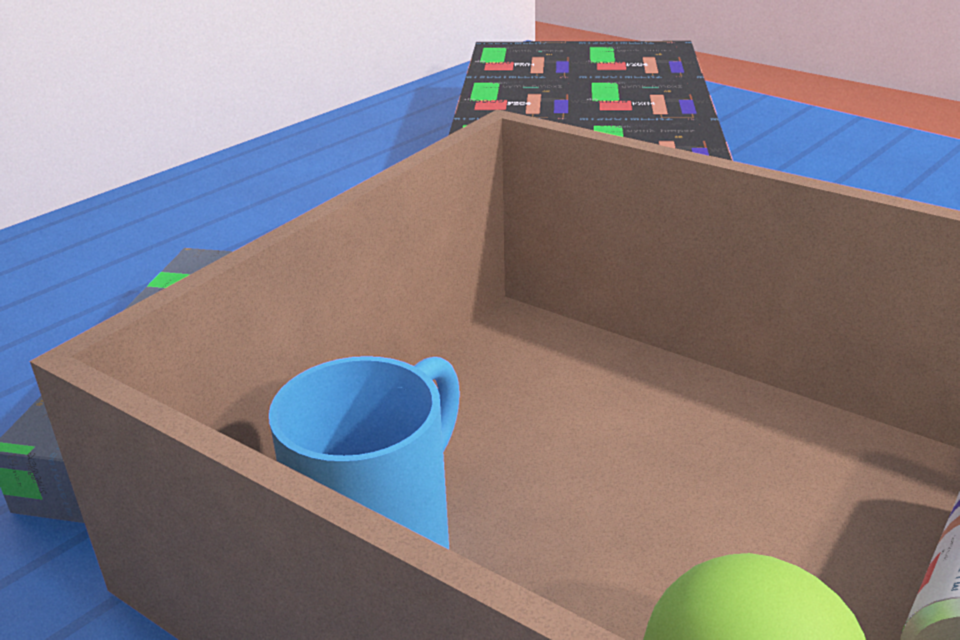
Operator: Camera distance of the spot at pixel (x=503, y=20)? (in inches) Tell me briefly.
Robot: The camera is separated from the spot at pixel (x=503, y=20) by 40.8 inches.
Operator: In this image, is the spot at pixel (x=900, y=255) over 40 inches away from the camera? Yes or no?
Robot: no
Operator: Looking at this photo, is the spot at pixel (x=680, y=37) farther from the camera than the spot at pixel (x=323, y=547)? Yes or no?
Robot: yes
